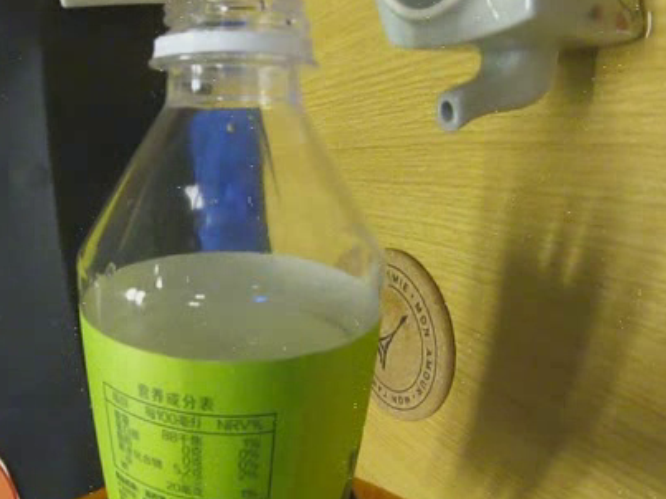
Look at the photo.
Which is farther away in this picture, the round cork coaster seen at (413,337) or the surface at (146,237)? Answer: the round cork coaster seen at (413,337)
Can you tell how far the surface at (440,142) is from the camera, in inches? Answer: approximately 10.3 in
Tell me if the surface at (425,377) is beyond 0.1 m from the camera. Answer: yes
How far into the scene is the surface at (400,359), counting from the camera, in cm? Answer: approximately 31.9 cm
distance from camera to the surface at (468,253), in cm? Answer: approximately 25.5 cm
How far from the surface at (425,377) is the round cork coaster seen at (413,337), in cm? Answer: approximately 2.7 cm
